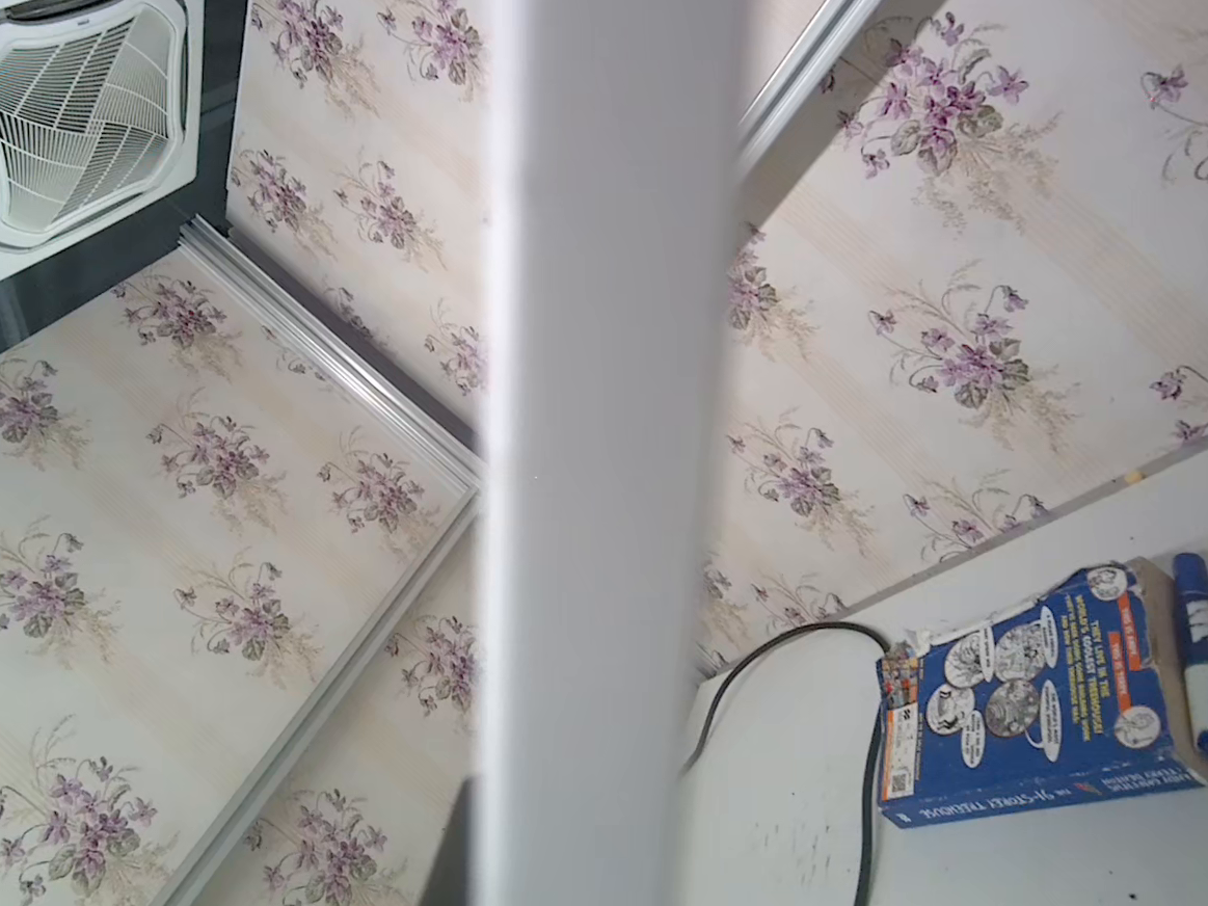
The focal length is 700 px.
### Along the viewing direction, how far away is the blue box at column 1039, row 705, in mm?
Estimated at 440 mm.

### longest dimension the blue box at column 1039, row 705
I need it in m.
Estimated 0.193 m.

